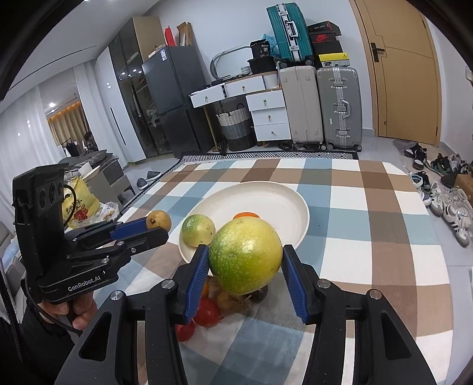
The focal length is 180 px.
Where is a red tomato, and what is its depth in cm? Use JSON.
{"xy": [209, 313], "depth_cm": 17.2}
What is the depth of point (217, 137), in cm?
225.7
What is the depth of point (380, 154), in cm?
133.0
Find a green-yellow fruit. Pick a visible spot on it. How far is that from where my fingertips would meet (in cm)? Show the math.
Where the fingertips would meet: at (246, 254), depth ≈ 12.9 cm
Green-yellow fruit: at (245, 256), depth ≈ 10.5 cm
Forward = object depth − fingertip depth = 10.5 − 12.9 = -2.4 cm
Right of the fingertips ≈ -0.1 cm
Down from the fingertips ≈ -0.6 cm
Straight-line distance = √(forward² + right² + down²) = √((-2.4)² + (-0.1)² + (-0.6)²) = 2.5 cm
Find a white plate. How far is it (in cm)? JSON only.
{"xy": [281, 206], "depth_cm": 32.0}
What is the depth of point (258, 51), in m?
1.29
